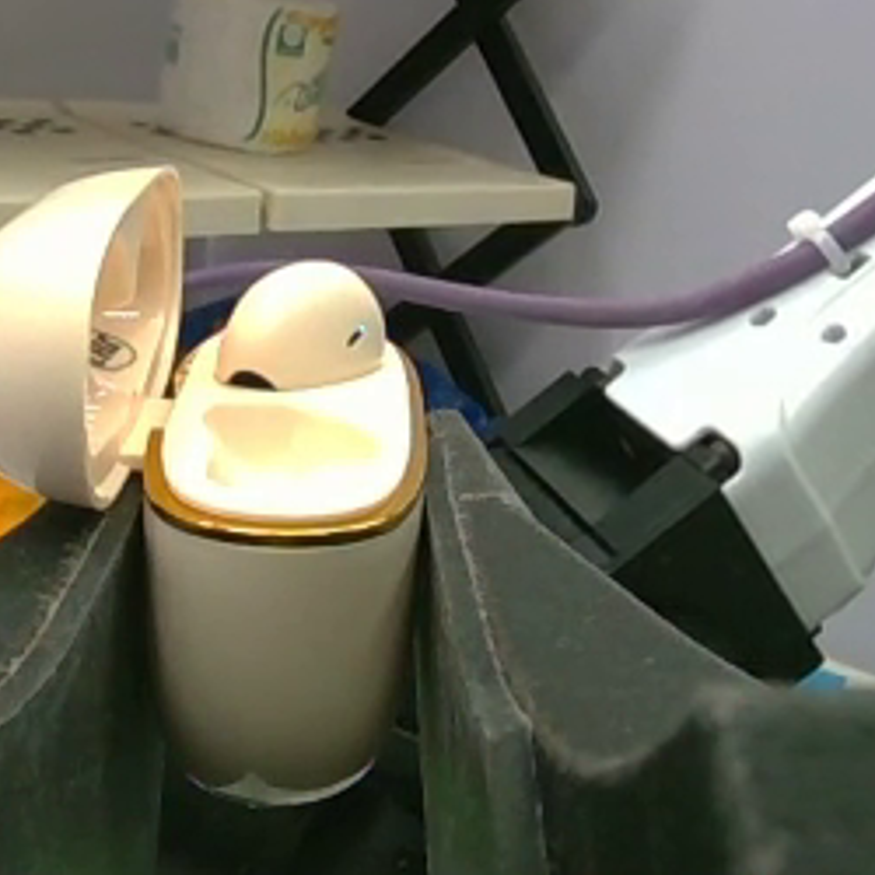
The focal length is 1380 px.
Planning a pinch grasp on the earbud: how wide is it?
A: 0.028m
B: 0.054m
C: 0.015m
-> C: 0.015m
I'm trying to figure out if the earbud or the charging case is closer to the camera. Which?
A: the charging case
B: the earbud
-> A: the charging case
